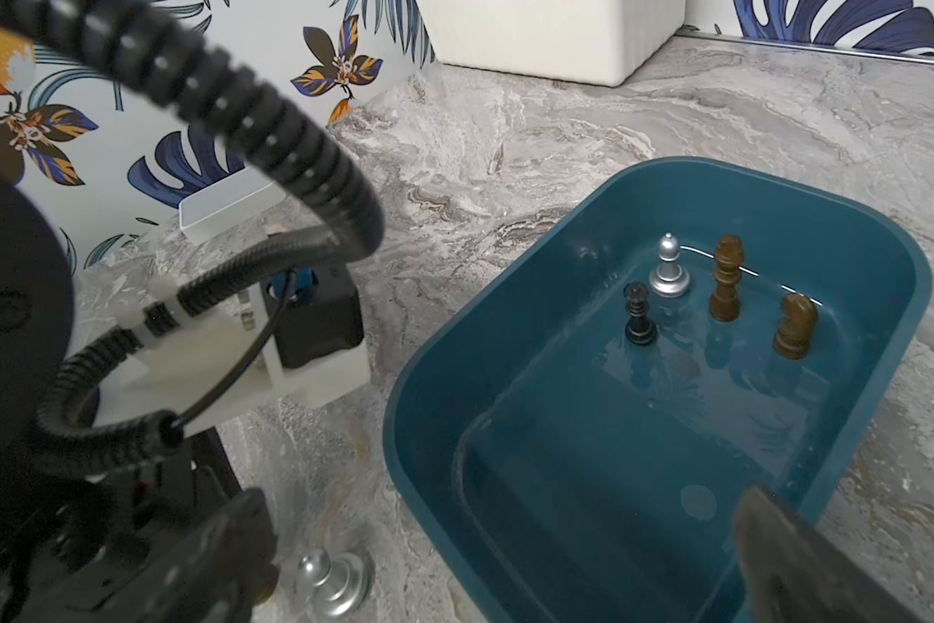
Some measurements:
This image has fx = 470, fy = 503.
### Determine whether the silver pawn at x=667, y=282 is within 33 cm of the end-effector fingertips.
Yes.

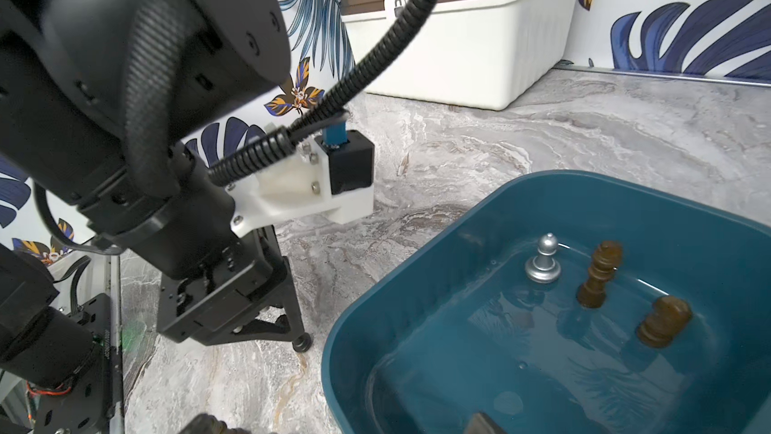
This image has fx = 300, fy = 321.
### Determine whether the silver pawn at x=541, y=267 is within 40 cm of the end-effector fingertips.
Yes.

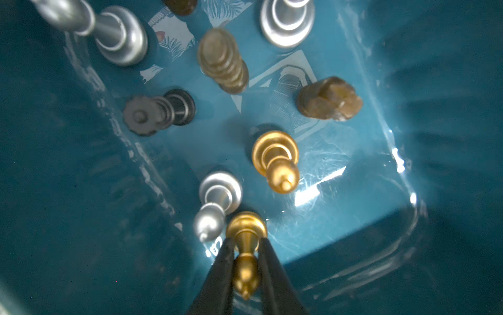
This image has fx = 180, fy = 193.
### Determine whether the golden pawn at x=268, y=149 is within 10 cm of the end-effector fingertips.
Yes.

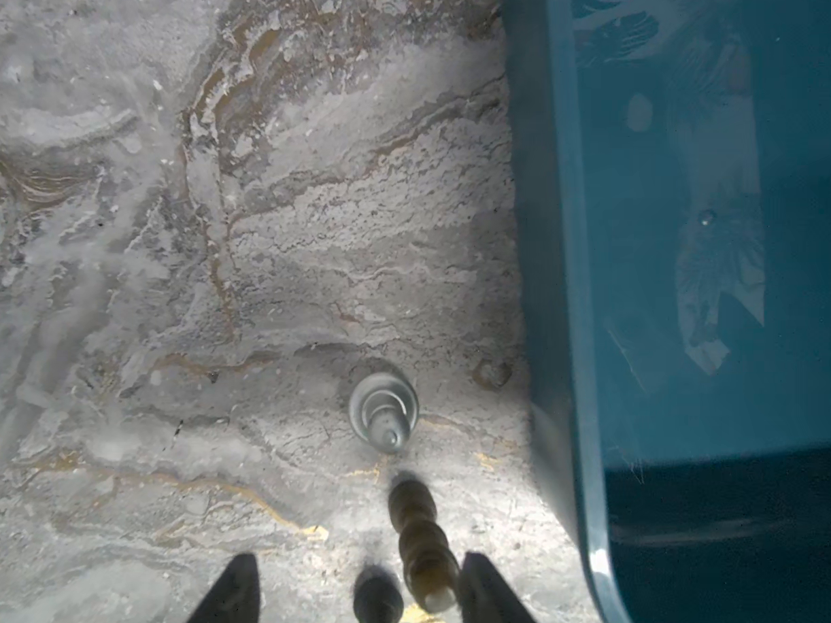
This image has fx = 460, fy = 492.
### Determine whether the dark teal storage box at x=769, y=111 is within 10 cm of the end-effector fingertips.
No.

